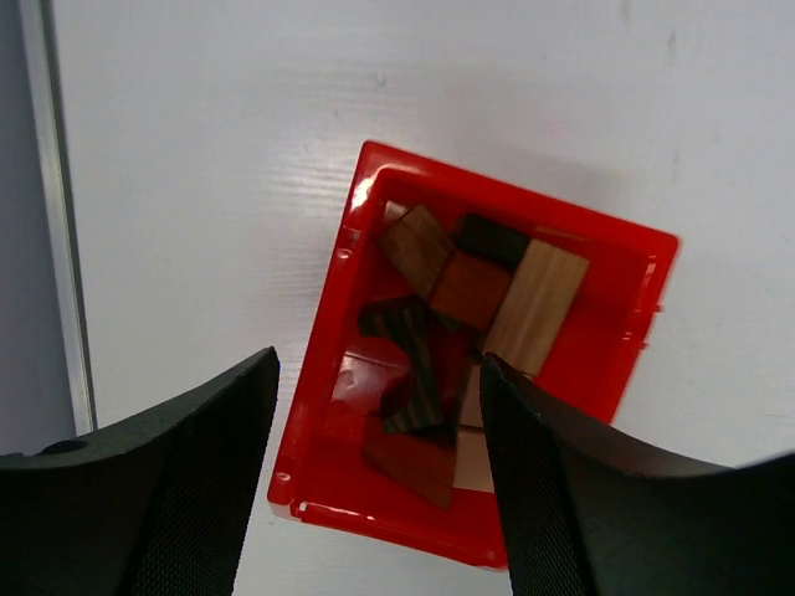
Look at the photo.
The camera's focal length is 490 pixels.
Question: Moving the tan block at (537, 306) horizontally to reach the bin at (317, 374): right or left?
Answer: left

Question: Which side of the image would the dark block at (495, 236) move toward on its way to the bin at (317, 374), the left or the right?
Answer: left

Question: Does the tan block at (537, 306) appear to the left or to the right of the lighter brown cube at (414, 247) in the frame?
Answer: right

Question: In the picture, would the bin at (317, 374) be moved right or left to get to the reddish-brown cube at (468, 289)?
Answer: right

